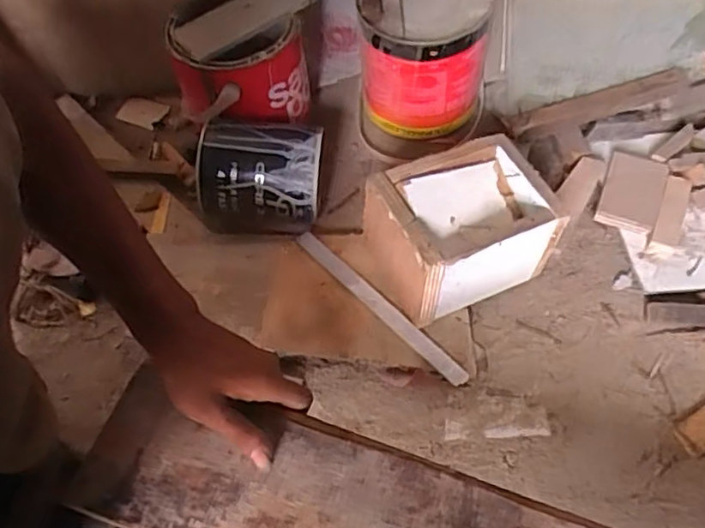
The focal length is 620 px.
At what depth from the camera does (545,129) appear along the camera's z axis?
747mm

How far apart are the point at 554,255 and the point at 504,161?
123mm

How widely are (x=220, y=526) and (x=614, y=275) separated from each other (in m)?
0.470

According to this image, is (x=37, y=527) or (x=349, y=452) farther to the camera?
(x=37, y=527)

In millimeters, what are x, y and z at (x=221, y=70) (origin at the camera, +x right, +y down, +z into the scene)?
(-136, -202, 643)

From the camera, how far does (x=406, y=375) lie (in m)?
0.609

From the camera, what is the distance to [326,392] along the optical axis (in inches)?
24.02

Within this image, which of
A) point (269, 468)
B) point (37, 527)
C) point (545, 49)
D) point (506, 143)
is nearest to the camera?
point (269, 468)

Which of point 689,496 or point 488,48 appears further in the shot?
point 488,48

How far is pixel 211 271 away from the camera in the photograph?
66.6cm

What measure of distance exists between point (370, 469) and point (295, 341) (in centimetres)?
19.9

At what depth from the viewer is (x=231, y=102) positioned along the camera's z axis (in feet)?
2.178

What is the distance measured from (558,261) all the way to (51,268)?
1.810 ft

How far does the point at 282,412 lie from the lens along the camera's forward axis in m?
0.478

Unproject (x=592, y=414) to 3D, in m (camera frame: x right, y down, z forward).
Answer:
(0.227, 0.143, 0.585)

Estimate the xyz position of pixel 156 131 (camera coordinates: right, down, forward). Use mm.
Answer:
(-258, -174, 810)

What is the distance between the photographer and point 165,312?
459mm

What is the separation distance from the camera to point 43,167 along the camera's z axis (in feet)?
1.383

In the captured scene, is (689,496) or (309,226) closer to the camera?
(689,496)

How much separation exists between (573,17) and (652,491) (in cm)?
52.6

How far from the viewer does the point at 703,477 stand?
551mm

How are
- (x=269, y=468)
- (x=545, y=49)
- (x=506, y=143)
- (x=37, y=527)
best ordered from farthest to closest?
(x=545, y=49) > (x=506, y=143) > (x=37, y=527) > (x=269, y=468)
